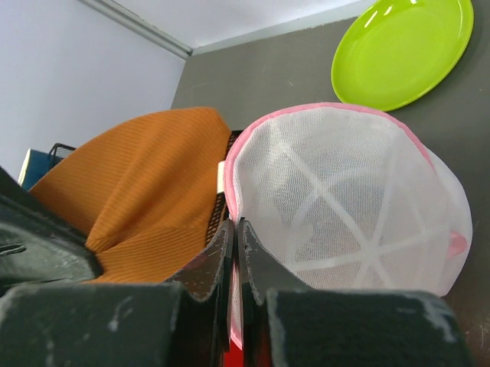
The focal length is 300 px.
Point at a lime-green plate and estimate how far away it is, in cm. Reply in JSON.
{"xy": [402, 49], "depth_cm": 33.4}
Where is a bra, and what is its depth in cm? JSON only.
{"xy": [329, 191], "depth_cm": 16.2}
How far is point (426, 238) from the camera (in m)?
0.180
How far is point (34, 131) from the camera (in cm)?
68.0
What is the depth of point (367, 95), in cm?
35.3
